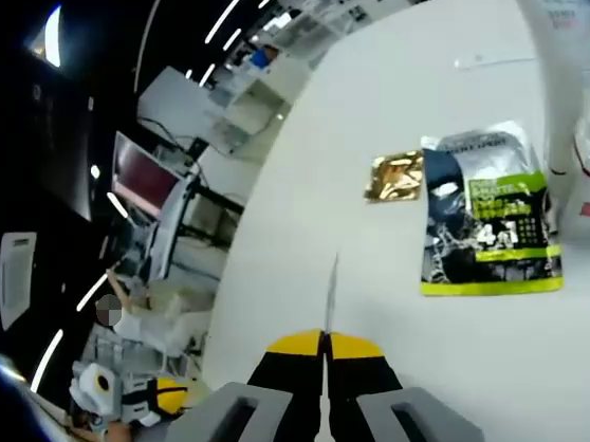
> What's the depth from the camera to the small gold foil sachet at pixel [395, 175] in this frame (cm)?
22.2 cm from the camera.
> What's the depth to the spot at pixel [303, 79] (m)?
Close to 2.183 m.
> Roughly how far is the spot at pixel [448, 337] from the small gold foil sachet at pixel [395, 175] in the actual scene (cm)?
It comes to 17.2 cm.
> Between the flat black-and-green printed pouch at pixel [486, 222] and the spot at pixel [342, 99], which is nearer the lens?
The flat black-and-green printed pouch at pixel [486, 222], by the look of it.
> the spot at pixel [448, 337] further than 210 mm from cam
Nope.
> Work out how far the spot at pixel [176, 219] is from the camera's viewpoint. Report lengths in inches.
I'd estimate 18.9 in.
